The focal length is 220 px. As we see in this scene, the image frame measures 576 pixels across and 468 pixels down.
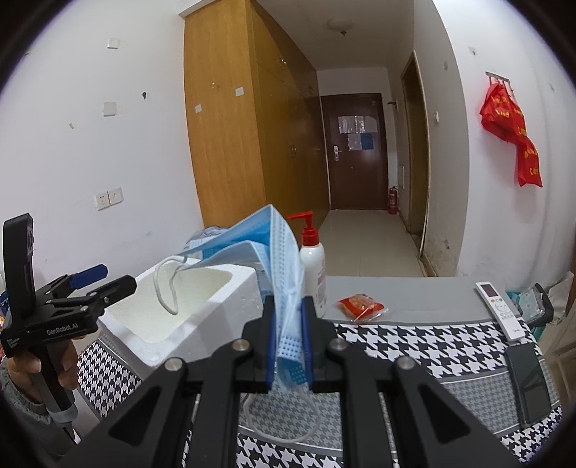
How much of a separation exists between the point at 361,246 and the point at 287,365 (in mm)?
2467

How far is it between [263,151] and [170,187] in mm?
688

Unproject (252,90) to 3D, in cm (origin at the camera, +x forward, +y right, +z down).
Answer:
(121.6, -23.1, -94.0)

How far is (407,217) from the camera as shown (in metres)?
2.66

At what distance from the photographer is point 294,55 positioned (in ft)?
6.61

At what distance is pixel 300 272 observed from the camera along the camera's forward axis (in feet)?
0.40

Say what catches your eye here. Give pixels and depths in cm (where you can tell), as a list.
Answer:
- red snack packet [360, 304]: 38.1 cm
- white remote [499, 309]
- houndstooth table cloth [414, 342]: 29.4 cm
- dark phone [528, 382]
- pump bottle [312, 266]: 34.9 cm
- blue face mask [273, 252]: 12.3 cm

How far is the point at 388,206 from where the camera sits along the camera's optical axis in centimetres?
340.9

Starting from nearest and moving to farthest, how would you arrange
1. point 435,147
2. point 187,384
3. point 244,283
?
point 187,384 → point 244,283 → point 435,147

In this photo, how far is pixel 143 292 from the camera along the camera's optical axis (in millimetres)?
274

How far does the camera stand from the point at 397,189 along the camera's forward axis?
332.0 cm

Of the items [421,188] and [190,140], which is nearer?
[190,140]

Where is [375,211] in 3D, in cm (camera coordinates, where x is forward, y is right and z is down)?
(360.6, 151.4, -39.1)

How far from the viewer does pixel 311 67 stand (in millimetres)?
2795

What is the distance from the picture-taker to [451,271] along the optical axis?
1.16 meters

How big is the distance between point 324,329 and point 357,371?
30 mm

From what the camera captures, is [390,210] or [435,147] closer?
[435,147]

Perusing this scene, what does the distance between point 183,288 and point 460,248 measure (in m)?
1.42
